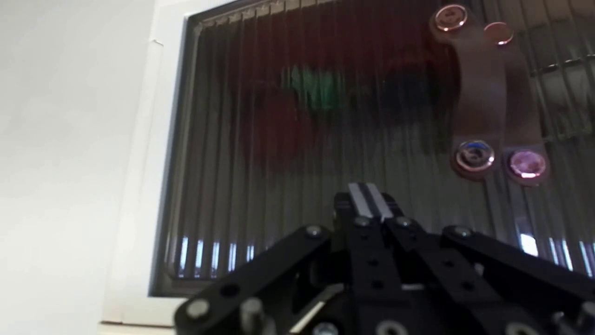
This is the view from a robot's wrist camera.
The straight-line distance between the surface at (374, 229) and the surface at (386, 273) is 32 mm.
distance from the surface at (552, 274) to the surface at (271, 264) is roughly 84 mm
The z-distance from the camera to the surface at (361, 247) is 107 mm.
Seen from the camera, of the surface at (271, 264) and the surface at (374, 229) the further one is the surface at (374, 229).
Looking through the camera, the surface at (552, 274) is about 102 mm away.
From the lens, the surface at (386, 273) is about 93 mm away.
